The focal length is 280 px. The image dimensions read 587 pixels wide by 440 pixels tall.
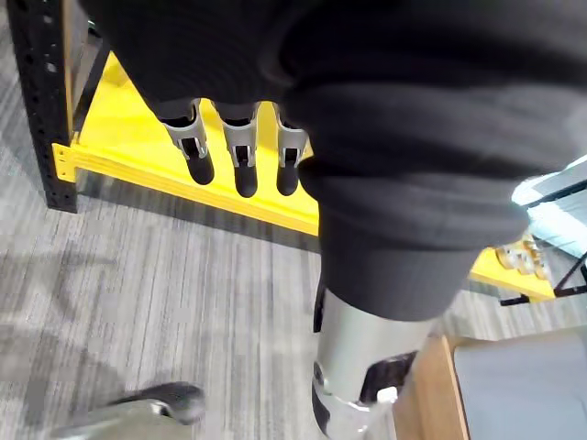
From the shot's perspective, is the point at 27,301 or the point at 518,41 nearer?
the point at 518,41

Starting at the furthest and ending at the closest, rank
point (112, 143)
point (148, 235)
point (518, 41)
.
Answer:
point (148, 235)
point (112, 143)
point (518, 41)

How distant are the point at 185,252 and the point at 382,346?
2.070 ft

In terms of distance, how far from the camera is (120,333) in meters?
0.522

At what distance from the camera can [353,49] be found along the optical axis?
1.81 inches

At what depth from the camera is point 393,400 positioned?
9.7cm

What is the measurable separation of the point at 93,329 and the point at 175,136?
530 millimetres

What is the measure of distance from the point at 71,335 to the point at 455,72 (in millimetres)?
647

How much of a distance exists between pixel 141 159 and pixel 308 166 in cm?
47.7

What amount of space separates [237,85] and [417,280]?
6.7cm

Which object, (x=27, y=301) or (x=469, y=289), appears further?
(x=469, y=289)

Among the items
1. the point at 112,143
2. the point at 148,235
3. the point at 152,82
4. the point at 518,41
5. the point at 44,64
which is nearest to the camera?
the point at 518,41

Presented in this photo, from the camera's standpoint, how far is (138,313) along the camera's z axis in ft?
1.793

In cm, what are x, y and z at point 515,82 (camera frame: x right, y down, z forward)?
(3.3, -2.2, 4.2)

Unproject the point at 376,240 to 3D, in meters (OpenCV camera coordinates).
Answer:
(0.017, 0.003, 0.063)

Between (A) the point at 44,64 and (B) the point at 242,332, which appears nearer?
(A) the point at 44,64

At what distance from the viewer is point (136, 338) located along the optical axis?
53.1 centimetres

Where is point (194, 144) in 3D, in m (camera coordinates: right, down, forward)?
(-0.057, -0.046, 0.149)

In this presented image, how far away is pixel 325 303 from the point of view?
0.087 m

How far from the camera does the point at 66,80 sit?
0.346 meters

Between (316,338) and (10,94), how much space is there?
880 millimetres

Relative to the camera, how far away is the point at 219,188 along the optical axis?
1.767ft

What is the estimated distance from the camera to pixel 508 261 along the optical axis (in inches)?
43.09
